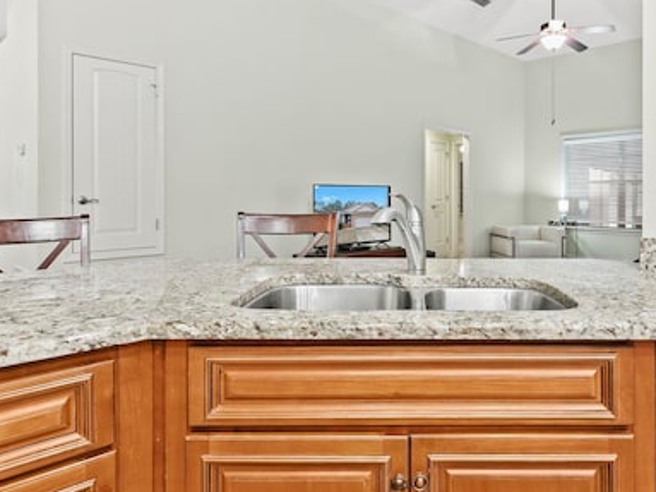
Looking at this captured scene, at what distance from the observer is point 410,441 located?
0.96m

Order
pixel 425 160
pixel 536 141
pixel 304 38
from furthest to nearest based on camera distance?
1. pixel 536 141
2. pixel 425 160
3. pixel 304 38

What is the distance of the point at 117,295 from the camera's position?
4.15 feet

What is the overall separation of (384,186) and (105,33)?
2849 mm

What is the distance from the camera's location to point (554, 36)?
4191 mm

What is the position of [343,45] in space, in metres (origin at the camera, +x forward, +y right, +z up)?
(5.10, 0.17, 2.01)

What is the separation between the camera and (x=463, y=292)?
1412 mm

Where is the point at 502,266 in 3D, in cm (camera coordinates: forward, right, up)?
(160, 56, -6)

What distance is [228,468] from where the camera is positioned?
1007 mm

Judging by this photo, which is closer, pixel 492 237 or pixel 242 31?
pixel 242 31

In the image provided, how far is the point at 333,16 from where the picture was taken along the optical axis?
4992 millimetres

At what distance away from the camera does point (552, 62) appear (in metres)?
6.85

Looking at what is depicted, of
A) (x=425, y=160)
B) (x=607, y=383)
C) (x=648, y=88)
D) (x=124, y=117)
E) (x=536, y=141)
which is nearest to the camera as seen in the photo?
(x=607, y=383)

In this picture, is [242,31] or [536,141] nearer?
[242,31]

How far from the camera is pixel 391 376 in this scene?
0.96 meters

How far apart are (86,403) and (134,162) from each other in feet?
10.7

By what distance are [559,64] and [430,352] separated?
23.5 ft

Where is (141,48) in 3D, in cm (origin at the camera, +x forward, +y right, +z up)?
(390, -133, 144)

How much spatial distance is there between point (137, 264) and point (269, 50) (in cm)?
329

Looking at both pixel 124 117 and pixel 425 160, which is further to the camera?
pixel 425 160

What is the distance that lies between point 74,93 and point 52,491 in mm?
3274

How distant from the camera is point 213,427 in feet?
3.32

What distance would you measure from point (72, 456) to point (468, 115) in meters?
6.27
